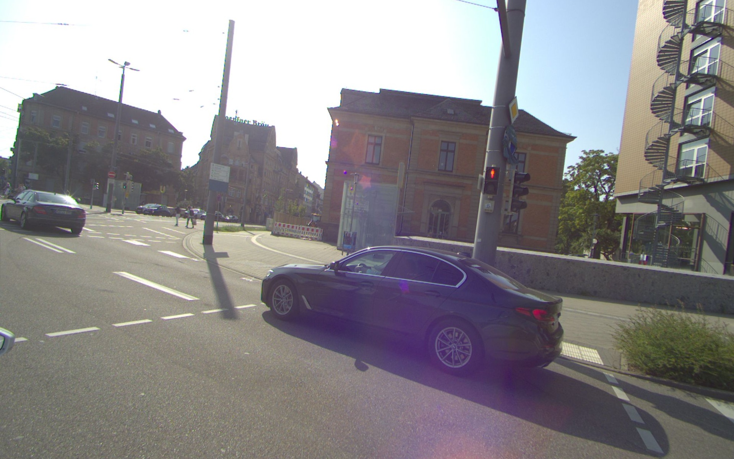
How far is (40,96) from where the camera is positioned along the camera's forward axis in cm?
6465

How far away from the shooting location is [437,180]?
31.3m

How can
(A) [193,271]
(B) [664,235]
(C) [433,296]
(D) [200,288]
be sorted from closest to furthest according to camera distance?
(C) [433,296] → (D) [200,288] → (A) [193,271] → (B) [664,235]

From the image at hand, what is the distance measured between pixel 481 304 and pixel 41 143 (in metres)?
78.6

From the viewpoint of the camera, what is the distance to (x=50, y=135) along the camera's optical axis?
6561 cm

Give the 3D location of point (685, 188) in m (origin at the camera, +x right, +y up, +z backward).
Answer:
(24.55, 3.80, -29.23)

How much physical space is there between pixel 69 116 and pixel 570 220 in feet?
289

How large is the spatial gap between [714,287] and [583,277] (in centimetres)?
437

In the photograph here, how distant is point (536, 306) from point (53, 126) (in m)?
85.9

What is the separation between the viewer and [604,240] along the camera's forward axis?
1481 inches

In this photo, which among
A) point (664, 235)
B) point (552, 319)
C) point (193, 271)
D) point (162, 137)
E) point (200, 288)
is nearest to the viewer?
point (552, 319)

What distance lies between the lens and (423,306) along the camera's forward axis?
4.89 m

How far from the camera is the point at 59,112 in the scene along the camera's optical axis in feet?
217

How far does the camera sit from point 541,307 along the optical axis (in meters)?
4.27

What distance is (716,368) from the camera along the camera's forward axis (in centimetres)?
544

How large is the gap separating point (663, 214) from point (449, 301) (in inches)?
1381

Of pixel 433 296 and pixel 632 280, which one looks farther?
pixel 632 280

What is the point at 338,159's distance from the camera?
32.3 meters

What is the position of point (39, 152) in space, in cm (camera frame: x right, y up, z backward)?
(-5032, 1276, -5765)

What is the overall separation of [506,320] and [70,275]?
819cm

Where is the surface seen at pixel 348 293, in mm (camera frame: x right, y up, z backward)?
(-299, -750, -5443)

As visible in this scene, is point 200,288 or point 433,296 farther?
point 200,288

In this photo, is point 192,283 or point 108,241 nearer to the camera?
point 192,283
